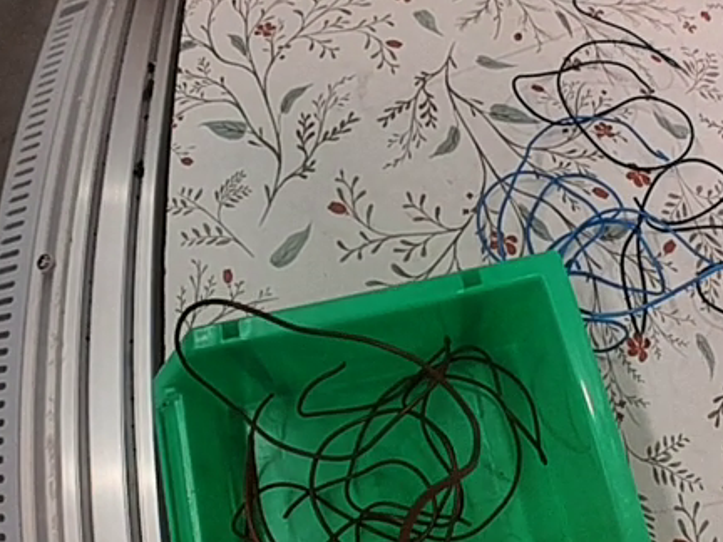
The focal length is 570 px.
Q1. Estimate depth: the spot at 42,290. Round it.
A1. roughly 12 in

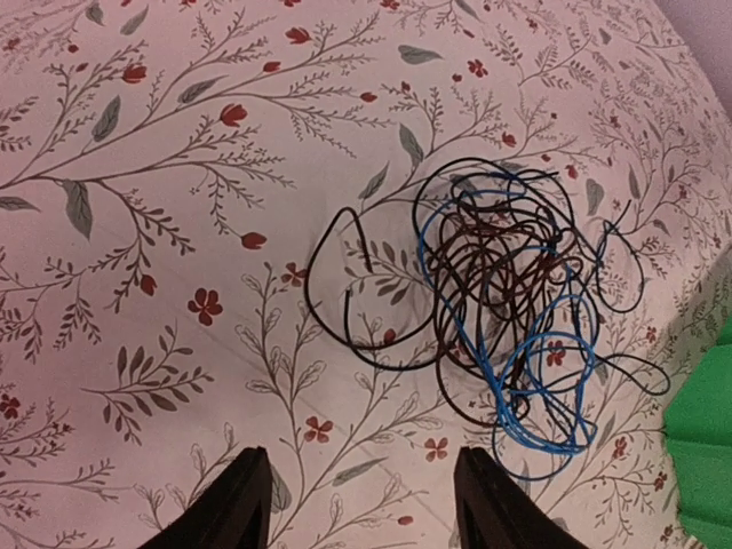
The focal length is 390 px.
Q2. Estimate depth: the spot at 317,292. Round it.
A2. roughly 7 in

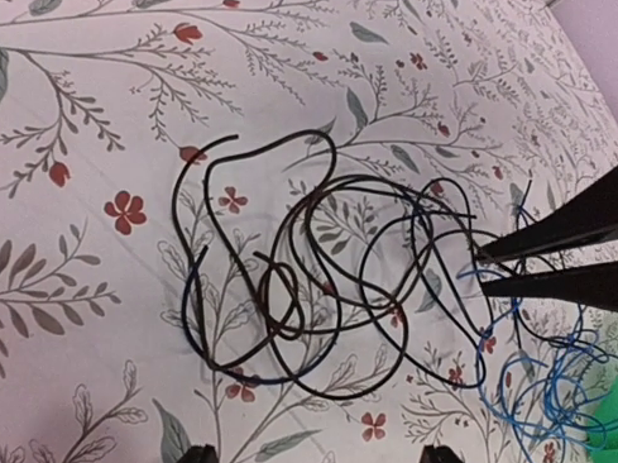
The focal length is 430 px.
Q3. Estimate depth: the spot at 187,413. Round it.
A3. roughly 6 in

